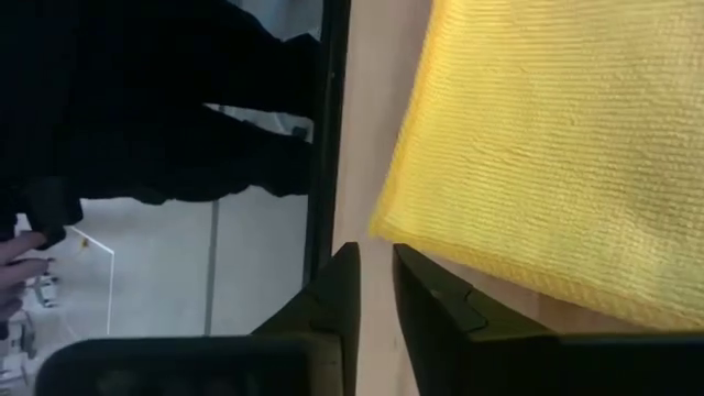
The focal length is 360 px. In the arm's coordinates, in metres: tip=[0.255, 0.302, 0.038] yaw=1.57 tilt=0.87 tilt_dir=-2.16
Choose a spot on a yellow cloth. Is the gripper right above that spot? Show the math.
Yellow cloth: pixel (543, 188)
Going straight down, the gripper lands at: (449, 252)
Offset right in the picture ≈ 0.033 m
Offset up in the picture ≈ 0.023 m
Picture right, in the arm's axes = (cos(yaw), sin(yaw)) = (cos(1.57), sin(1.57)) = (0.001, 1.000)
Picture up, in the arm's axes = (-sin(yaw), cos(yaw)) = (-1.000, 0.001)
Move = offset right * picture right + offset up * picture up = 0.033 * (0.001, 1.000) + 0.023 * (-1.000, 0.001) = (-0.023, 0.033) m
Target = tip + move = (0.255, 0.302) + (-0.023, 0.033) = (0.232, 0.335) m
Distance to move = sqrt((-0.023)^2 + 0.033^2) = 0.040 m
Lined up (within 0.02 m)? 0.040 >= 0.02, so no
